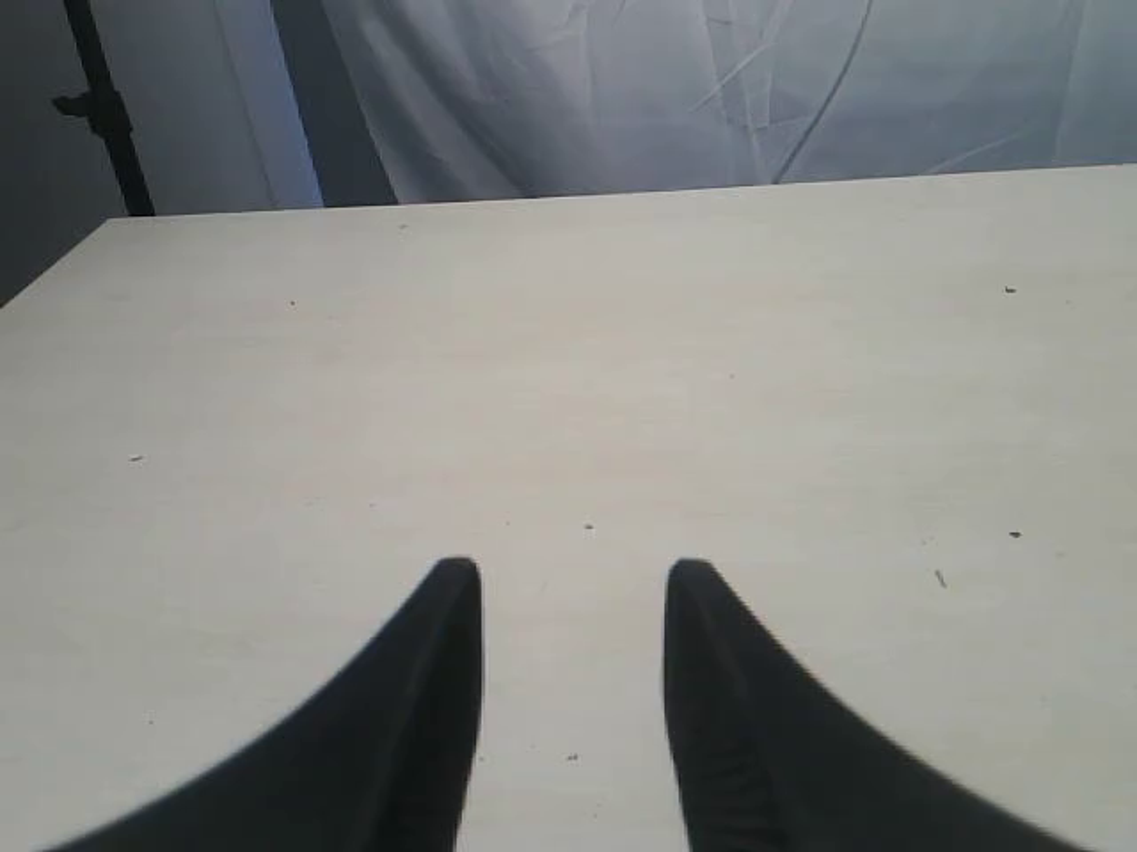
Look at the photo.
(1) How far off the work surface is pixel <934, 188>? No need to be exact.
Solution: About 0 cm
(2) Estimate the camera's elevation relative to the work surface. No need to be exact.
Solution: About 25 cm
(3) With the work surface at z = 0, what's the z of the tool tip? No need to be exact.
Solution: About 16 cm
